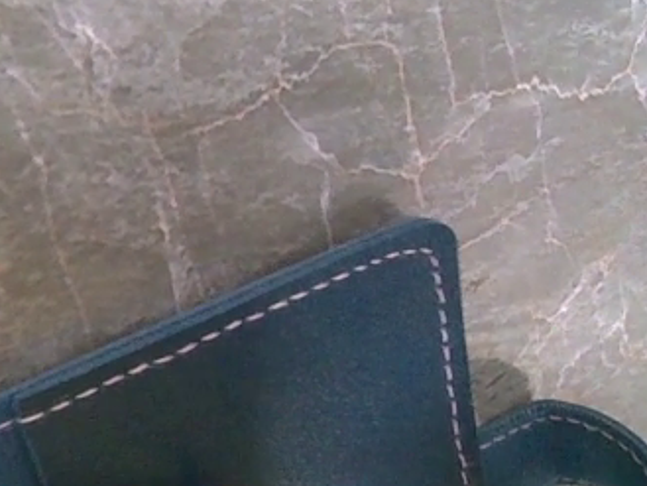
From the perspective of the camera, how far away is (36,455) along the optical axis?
0.08 m

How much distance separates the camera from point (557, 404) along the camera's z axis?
0.431 ft

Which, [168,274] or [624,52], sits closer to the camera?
[168,274]

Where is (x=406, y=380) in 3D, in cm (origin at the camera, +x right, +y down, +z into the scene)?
(1.0, 1.8, 10.4)

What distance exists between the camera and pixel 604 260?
0.13 m

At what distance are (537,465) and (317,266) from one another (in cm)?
6.3

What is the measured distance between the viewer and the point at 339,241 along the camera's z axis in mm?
100

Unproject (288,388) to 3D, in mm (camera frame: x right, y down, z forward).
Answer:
(-4, 18, 94)

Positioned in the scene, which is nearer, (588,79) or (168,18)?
(168,18)

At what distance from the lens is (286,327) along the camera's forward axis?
0.09m

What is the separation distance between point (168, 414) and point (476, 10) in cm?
6.3

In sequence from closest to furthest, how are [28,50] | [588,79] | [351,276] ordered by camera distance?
[28,50], [351,276], [588,79]

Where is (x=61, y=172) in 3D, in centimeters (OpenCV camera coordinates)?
(-2.7, -0.7, 7.6)

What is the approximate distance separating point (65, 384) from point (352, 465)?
41 mm

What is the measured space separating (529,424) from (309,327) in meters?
0.05

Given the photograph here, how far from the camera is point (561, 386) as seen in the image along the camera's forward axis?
0.14m

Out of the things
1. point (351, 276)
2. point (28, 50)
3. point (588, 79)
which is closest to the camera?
point (28, 50)

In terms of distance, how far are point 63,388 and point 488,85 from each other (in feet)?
0.22

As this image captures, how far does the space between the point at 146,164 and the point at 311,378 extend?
0.03m

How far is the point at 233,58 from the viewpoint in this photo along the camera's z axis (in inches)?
3.28

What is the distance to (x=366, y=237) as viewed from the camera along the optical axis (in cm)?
9.7

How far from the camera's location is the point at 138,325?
8.6 centimetres
